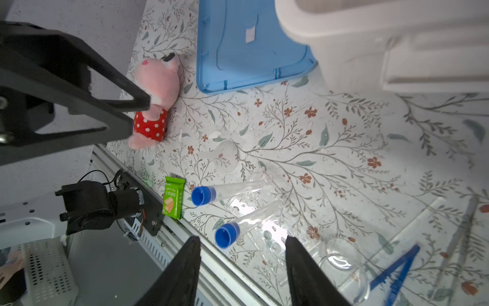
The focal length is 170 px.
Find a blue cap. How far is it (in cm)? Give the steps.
Location: (228, 232)
Opposite edges: (216, 242), (238, 226)
Size in the image = √((238 - 216)² + (242 - 226)²) = 27 px
Actual size ≈ 2.1 cm
Distance from the camera = focal length · actual size / size in the image = 170 · 2.1 / 27 = 13.2 cm
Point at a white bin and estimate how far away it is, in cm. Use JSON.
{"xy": [408, 46], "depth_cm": 10.4}
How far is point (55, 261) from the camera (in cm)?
59.4
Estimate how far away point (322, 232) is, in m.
0.246
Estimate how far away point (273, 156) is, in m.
0.289
